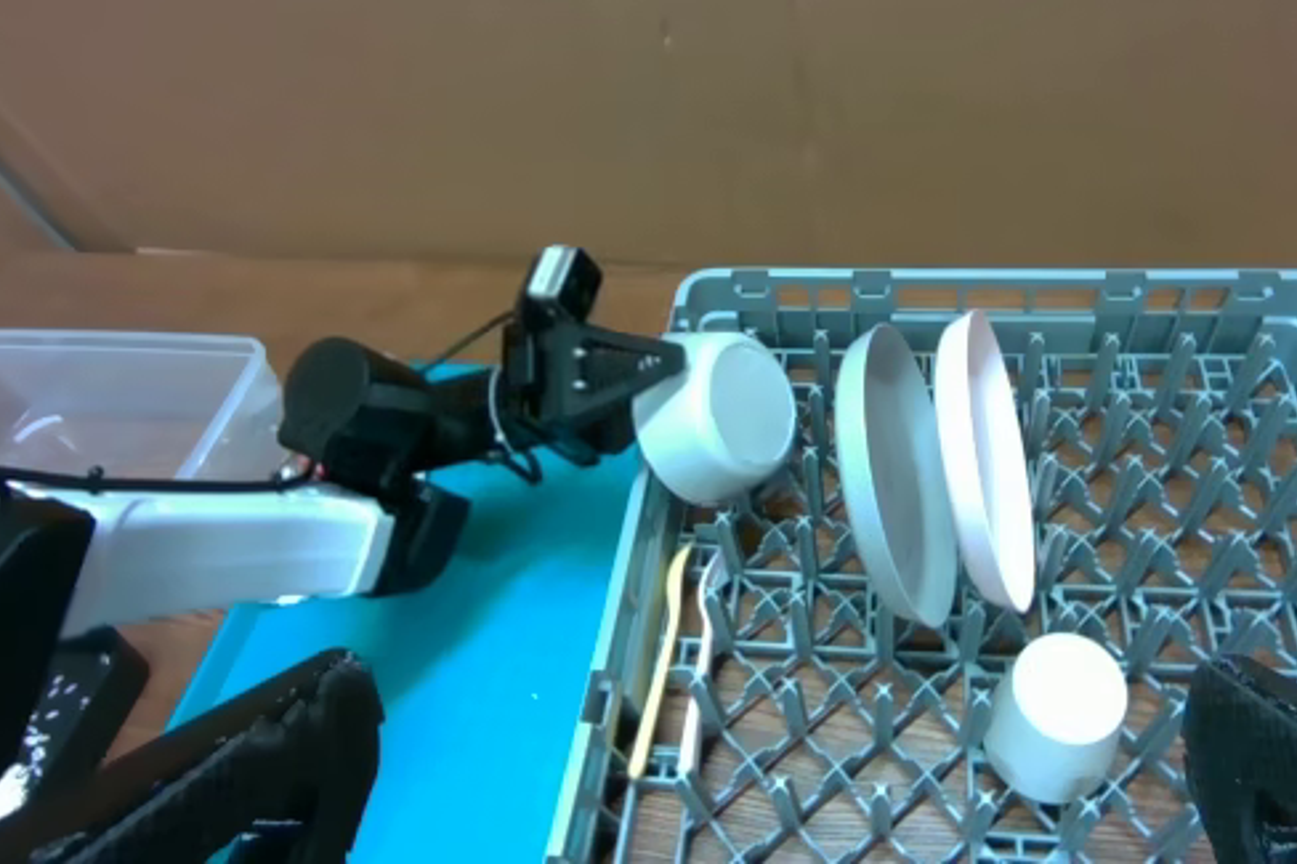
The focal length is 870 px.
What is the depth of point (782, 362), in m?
0.716
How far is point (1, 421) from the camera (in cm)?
77.4
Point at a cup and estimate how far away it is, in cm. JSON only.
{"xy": [1053, 711], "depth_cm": 43.4}
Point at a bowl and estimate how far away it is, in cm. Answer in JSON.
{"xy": [713, 413], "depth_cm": 55.9}
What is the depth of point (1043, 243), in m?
0.753
